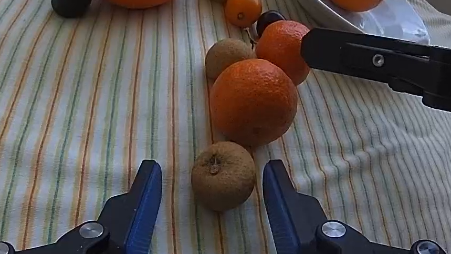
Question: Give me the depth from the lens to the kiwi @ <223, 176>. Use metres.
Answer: Somewhere near 0.115 metres.

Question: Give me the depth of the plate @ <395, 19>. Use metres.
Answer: Somewhere near 0.289 metres.

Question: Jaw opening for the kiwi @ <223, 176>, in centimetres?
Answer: About 2.4 centimetres, judging by the image.

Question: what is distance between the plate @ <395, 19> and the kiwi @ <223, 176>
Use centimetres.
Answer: Around 27.3 centimetres.

